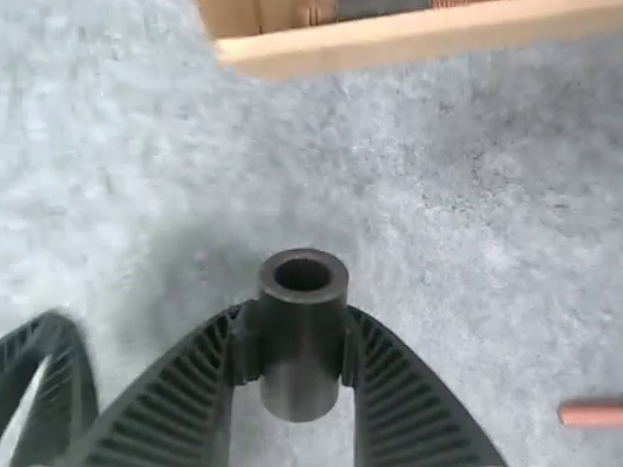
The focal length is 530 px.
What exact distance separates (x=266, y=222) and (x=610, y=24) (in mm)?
145

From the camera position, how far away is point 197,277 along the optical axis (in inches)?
9.36

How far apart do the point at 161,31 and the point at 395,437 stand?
0.617ft

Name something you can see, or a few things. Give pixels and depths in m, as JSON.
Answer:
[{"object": "black sleeve", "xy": [300, 332], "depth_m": 0.107}]

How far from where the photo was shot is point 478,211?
215mm

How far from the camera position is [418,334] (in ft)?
0.76

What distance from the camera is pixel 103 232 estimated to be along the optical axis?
23.9 cm

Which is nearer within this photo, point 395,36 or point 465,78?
point 395,36

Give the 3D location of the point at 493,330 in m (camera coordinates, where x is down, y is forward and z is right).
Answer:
(0.042, 0.225, 0.078)

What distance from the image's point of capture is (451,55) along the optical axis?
0.20 m

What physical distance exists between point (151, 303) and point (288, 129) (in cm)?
10.0

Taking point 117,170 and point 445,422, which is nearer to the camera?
point 445,422

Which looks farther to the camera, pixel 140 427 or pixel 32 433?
pixel 32 433

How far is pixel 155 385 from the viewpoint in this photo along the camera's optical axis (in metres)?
0.10

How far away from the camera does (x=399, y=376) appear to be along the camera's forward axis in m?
0.10

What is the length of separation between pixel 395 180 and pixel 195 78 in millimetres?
92

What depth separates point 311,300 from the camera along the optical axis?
0.10m

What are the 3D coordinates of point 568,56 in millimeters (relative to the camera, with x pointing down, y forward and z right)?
(-67, 199, 98)
